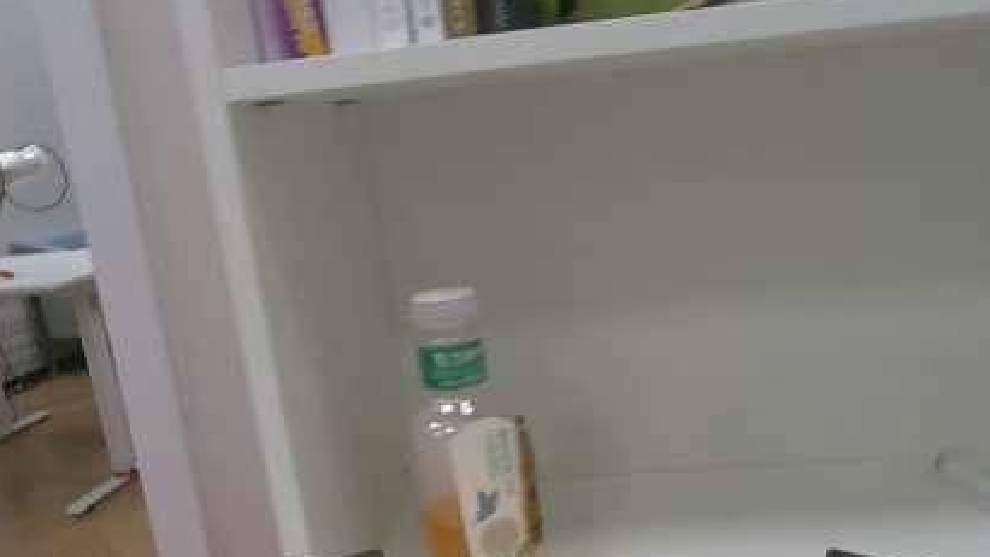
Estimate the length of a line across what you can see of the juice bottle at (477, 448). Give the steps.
Actual size ≈ 6.8 cm
Opposite edges: (414, 458), (523, 442)
Apparent size = √((523 − 414)² + (458 − 442)²) = 110 px
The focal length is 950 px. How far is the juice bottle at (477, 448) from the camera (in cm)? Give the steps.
Depth = focal length × actual size ÷ apparent size = 950 × 6.8 ÷ 110 = 58.7 cm
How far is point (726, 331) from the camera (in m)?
0.762
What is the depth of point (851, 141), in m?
0.714
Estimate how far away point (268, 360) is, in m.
0.556
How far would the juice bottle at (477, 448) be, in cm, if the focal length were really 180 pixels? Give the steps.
Depth = focal length × actual size ÷ apparent size = 180 × 6.8 ÷ 110 = 11.1 cm
